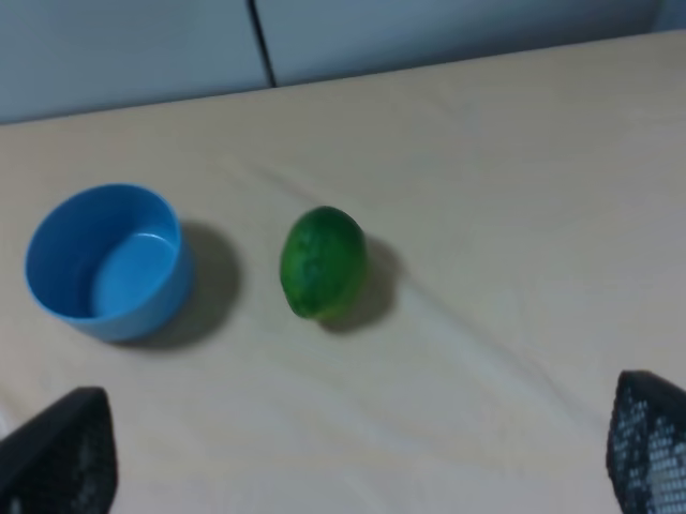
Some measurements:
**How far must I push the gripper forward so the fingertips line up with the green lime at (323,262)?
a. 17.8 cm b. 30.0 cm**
b

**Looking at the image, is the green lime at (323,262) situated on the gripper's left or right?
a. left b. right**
a

